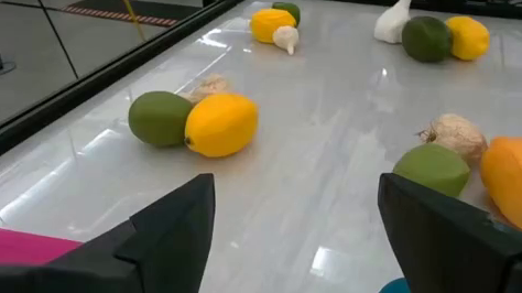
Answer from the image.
Looking at the dark green oval toy fruit at (426, 35), how wide is it (centimeters)? 5.6
Next: the dark green oval toy fruit at (426, 35) or the garlic bulb at (453, 131), which is closer to the camera? garlic bulb
